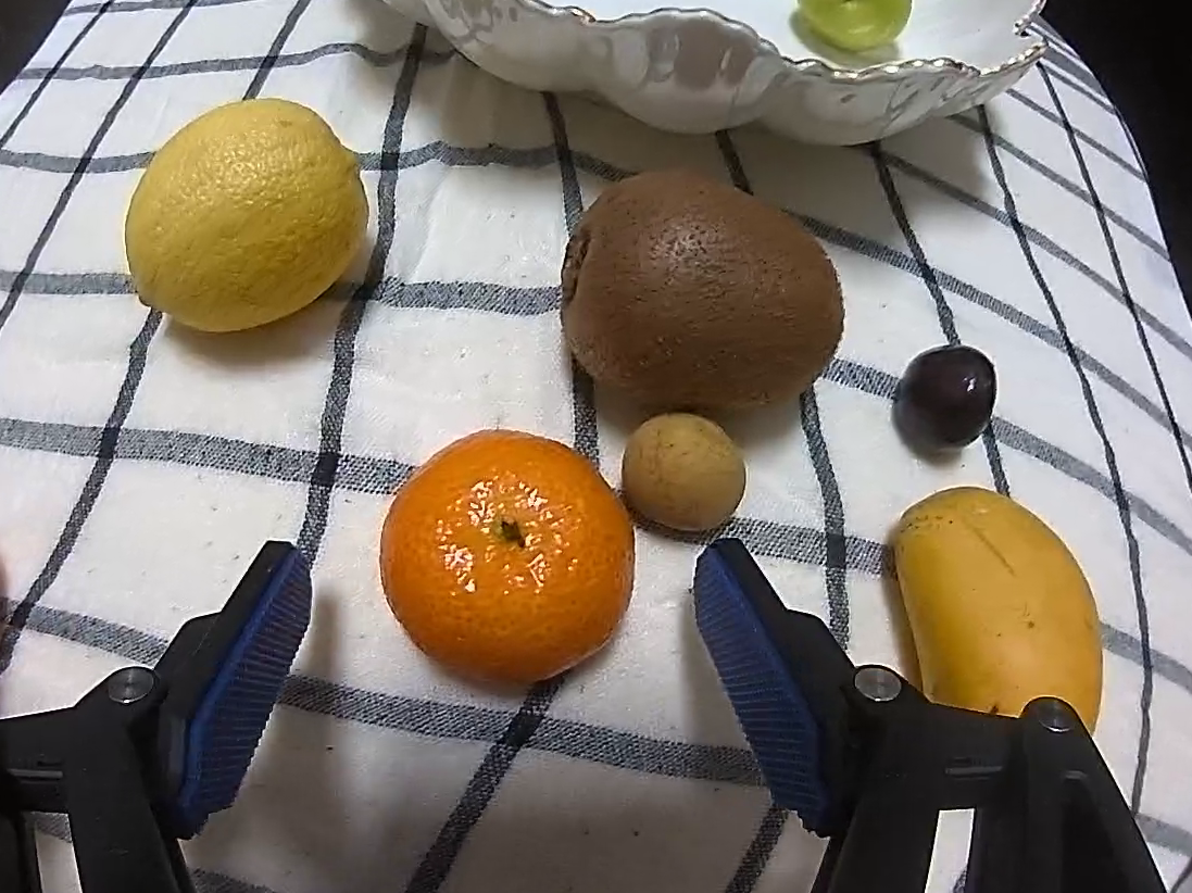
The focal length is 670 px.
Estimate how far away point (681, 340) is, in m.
0.127
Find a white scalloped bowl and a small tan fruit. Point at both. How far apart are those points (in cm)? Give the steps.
White scalloped bowl: pixel (601, 48), depth: about 14.8 cm
Small tan fruit: pixel (682, 473), depth: about 12.9 cm
Gap in the image plane: about 9.9 cm
Depth gap = 14.8 - 12.9 = 1.9 cm
Straight-line distance = sqrt(gap in the image plane^2 + depth gap^2) = sqrt(9.9^2 + 1.9^2) = 10.1 cm
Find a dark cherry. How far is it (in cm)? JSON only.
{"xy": [945, 395], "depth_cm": 14.0}
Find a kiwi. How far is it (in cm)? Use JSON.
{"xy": [704, 292], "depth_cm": 12.5}
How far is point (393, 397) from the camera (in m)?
0.162
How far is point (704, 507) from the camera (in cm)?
13.0
